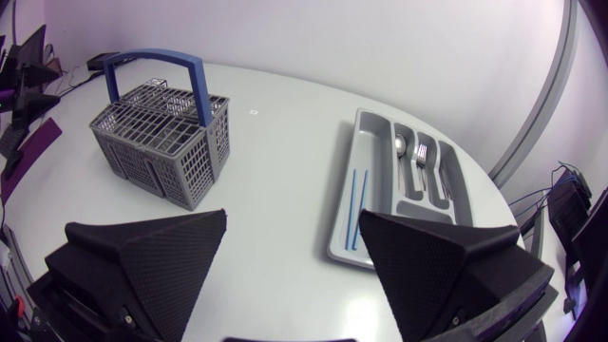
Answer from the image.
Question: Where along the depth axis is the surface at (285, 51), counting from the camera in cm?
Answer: 65.6

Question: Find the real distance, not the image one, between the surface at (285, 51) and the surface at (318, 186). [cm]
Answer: 50.1

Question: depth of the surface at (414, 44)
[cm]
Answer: 52.2

